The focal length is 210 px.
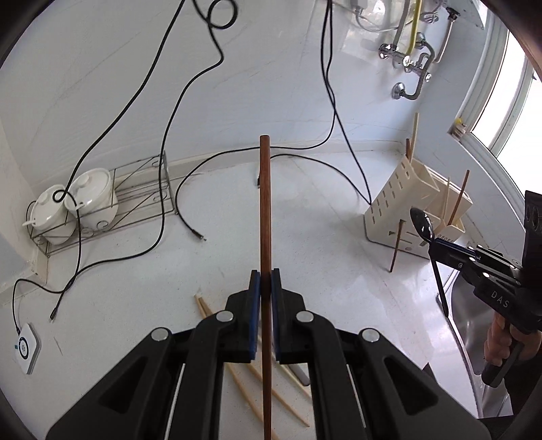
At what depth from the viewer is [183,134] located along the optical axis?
0.34 metres

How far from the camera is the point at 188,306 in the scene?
0.26m

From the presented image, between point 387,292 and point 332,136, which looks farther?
point 332,136

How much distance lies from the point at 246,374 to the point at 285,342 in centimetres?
21.2

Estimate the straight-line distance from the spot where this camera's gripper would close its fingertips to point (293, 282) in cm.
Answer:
18.9

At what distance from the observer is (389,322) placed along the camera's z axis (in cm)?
28.5

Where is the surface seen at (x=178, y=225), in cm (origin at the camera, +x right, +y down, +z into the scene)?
(-15.4, -0.4, 33.4)

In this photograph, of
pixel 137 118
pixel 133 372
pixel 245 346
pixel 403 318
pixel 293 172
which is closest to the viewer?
pixel 133 372

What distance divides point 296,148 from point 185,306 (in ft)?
1.42

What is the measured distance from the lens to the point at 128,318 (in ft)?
0.74

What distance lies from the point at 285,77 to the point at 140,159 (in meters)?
0.32

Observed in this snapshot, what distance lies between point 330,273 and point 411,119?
0.74 meters

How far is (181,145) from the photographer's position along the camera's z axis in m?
0.36

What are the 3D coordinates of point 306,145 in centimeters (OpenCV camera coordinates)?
(10.0, -21.4, 50.7)

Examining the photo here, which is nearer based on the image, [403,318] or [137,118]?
[137,118]

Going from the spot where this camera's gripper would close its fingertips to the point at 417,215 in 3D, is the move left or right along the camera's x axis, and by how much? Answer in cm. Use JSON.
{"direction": "right", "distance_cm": 15.0}

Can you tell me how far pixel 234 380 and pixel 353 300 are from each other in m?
0.22

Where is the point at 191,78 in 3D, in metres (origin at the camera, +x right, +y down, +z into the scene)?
(-0.125, -0.244, 0.259)

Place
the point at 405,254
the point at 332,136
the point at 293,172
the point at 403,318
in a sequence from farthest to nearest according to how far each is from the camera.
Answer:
1. the point at 332,136
2. the point at 293,172
3. the point at 405,254
4. the point at 403,318

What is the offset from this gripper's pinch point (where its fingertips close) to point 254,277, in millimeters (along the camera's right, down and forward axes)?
(-7, -7, -17)

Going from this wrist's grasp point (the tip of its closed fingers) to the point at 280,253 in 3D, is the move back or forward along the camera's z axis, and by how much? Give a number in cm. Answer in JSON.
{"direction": "forward", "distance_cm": 20.6}

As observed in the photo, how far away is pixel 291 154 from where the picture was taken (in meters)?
0.50

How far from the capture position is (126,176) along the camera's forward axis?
0.33m

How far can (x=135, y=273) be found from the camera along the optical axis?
0.27 meters

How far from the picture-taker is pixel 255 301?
93 millimetres

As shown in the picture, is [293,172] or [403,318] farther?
[293,172]

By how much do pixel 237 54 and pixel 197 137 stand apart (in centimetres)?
17.7
